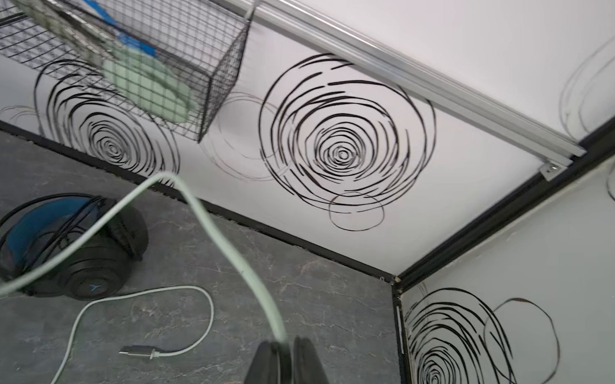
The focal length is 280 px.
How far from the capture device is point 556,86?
417 mm

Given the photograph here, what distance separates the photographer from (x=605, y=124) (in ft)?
1.45

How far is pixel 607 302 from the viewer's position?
38.8 centimetres

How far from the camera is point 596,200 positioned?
441 mm

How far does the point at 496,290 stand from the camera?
1.729ft

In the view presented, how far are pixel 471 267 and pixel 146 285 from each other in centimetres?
62.9

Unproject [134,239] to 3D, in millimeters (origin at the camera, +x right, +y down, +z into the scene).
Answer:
(-279, 72, 423)

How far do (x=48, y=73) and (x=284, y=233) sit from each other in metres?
0.57

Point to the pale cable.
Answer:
(231, 256)

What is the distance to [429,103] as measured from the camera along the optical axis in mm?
457

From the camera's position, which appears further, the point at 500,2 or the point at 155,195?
the point at 155,195

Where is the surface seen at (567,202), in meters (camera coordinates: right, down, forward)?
(0.407, 0.016, 0.477)

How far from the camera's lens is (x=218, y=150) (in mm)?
567

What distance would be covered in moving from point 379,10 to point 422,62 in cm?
9.3

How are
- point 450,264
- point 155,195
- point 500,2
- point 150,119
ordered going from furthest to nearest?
point 450,264, point 155,195, point 150,119, point 500,2

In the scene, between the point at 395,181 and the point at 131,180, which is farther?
the point at 131,180

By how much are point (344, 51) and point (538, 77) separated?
0.881 feet

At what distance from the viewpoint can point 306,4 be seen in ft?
1.23
